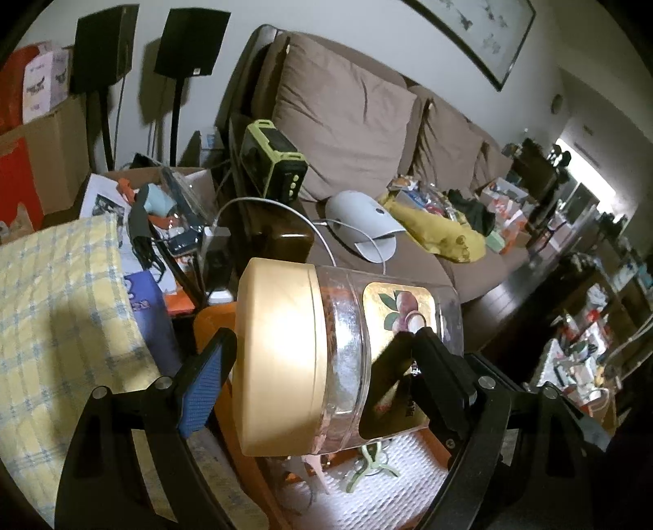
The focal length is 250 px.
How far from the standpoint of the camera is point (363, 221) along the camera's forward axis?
0.591 m

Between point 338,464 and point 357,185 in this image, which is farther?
point 357,185

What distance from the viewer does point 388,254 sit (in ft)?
2.168

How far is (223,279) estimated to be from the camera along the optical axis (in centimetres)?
40.0

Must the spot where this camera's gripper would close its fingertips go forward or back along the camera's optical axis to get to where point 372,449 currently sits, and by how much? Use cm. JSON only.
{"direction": "forward", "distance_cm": 8.7}

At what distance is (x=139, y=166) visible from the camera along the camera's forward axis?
614 millimetres

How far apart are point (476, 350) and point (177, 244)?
139.6 cm

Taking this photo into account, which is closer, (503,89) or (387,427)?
(387,427)

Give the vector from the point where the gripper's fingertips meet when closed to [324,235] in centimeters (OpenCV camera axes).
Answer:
(0.1, -10.4, 50.2)

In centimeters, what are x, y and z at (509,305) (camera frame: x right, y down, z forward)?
(148.0, 33.9, 159.2)

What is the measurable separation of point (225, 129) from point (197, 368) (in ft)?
2.938

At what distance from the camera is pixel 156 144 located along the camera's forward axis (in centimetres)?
71.7

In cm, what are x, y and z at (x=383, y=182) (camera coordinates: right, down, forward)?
(20.4, -28.1, 83.1)

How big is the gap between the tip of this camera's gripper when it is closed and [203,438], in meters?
0.141

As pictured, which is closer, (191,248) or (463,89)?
(191,248)

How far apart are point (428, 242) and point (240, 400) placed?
0.809 meters

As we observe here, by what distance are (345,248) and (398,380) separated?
530 mm

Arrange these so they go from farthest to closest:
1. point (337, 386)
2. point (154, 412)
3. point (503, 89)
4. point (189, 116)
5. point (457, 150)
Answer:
point (503, 89)
point (457, 150)
point (189, 116)
point (337, 386)
point (154, 412)

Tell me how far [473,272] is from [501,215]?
16.94 inches

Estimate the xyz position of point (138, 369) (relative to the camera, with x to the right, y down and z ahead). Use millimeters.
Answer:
(-146, 84, 145)

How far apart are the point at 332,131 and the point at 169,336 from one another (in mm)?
665

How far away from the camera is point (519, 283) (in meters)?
1.954

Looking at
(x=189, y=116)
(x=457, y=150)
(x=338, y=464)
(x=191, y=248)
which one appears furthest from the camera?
(x=457, y=150)

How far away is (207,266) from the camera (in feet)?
1.277

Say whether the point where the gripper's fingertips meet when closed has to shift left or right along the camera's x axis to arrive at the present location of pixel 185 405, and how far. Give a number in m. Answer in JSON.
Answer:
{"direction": "left", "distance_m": 0.042}

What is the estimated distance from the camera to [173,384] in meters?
0.066

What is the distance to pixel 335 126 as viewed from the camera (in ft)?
2.169
